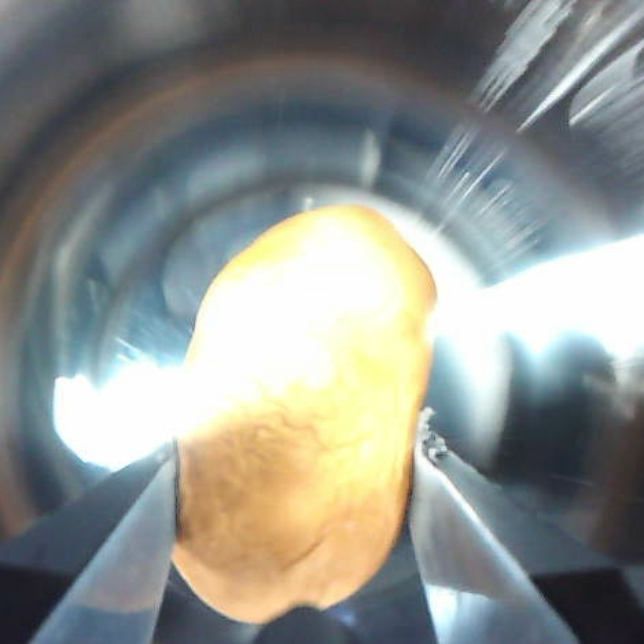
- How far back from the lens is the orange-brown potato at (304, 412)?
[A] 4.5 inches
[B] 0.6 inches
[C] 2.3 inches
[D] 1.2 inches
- A
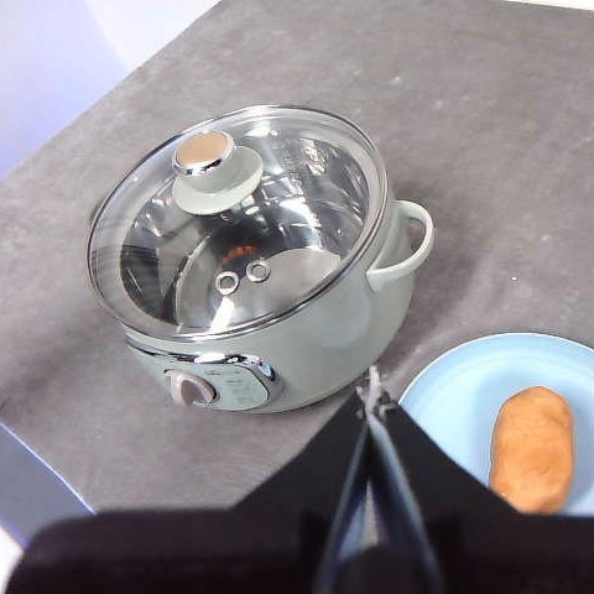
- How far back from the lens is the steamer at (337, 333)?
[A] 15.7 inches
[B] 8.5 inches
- A
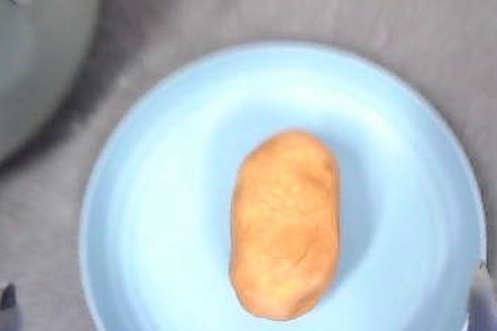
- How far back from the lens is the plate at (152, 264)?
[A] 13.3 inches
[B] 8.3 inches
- A
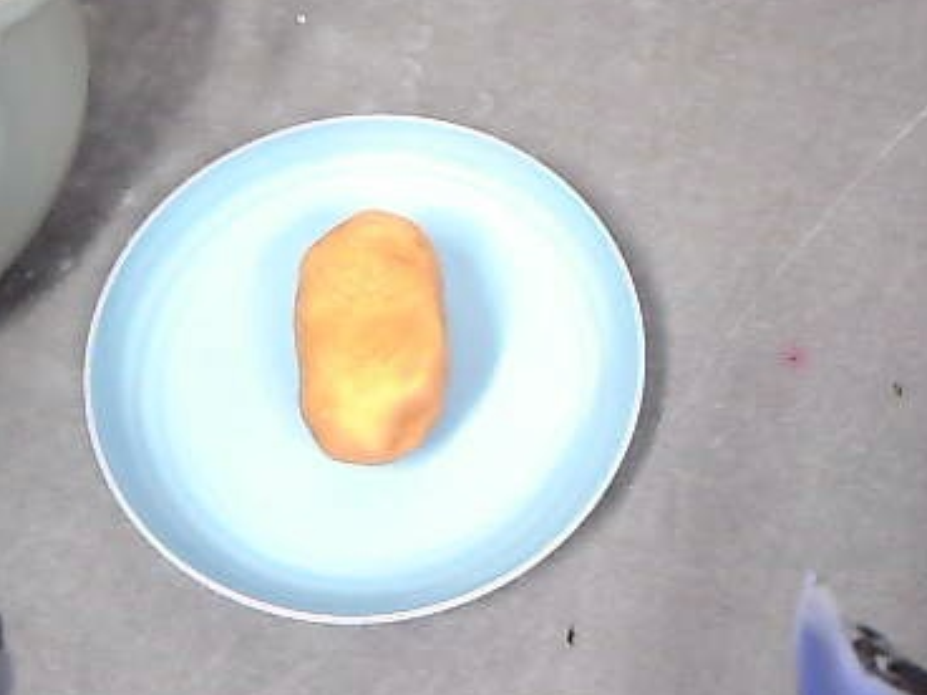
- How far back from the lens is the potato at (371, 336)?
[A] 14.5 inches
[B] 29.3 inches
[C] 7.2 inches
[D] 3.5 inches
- A
